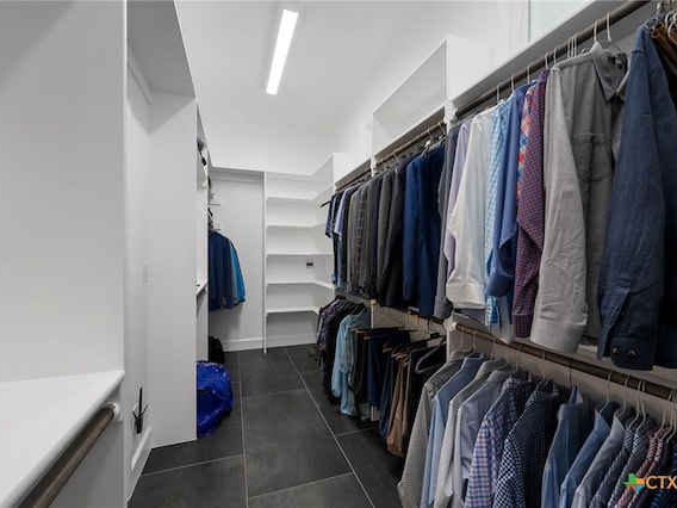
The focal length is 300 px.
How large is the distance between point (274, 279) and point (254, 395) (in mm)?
1666

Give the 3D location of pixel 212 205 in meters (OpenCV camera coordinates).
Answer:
(-1.61, -0.62, 3.87)

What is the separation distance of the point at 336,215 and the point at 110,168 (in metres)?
1.88

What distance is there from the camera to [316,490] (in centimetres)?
159

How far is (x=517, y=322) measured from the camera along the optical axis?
799 millimetres

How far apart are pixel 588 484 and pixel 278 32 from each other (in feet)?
10.0

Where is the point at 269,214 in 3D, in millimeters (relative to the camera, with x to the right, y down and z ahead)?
(-939, -551, 4146)

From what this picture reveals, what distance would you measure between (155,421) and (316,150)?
358 cm

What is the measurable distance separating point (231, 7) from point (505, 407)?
2963 millimetres

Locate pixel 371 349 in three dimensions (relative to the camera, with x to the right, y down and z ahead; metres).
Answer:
(0.22, 0.63, 1.97)

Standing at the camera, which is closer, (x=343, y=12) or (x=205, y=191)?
(x=343, y=12)

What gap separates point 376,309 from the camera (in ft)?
7.62

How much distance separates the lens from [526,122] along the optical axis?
0.85 metres

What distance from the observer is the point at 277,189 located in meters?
4.19

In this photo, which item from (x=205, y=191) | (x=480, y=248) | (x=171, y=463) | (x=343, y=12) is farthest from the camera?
(x=205, y=191)

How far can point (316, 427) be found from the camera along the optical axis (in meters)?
2.16

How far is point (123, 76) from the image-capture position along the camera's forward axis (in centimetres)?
75

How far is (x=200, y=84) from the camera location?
10.7ft

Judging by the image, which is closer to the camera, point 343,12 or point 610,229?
point 610,229

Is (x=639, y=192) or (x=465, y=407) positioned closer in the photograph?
(x=639, y=192)

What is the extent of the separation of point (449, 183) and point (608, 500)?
1.00 m

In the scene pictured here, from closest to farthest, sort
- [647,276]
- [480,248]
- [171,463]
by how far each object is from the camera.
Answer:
1. [647,276]
2. [480,248]
3. [171,463]

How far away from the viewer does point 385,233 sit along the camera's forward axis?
155 centimetres
